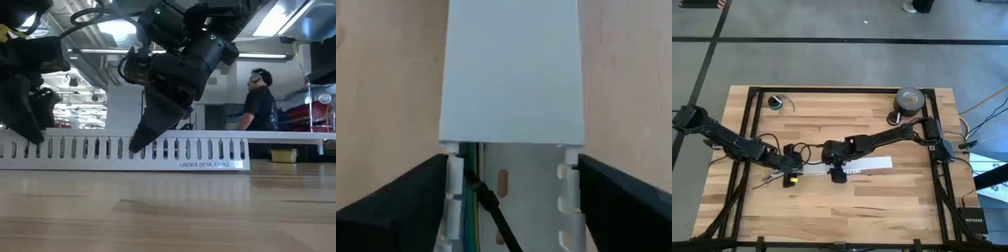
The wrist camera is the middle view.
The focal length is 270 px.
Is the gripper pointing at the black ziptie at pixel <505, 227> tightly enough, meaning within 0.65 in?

nope

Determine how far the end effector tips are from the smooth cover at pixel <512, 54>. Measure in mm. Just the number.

43

